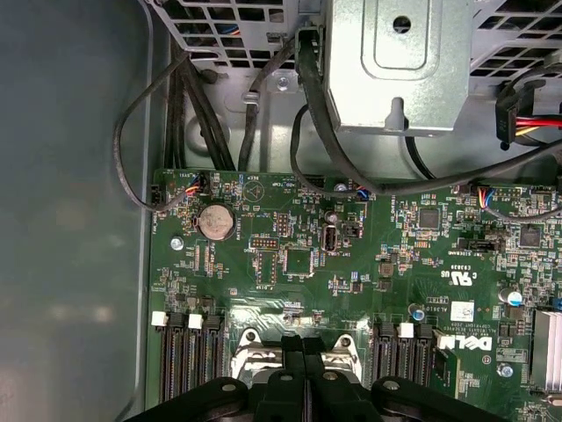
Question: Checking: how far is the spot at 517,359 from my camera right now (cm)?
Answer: Approximately 19.9 cm.

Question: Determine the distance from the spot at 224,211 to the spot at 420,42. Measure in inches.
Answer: Approximately 5.0 in.

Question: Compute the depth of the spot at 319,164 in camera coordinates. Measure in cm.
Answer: Approximately 21.4 cm.

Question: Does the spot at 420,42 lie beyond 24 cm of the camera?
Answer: No.

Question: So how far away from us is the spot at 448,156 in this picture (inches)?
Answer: Approximately 8.3 in.

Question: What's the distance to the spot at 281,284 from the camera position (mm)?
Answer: Approximately 204 mm.

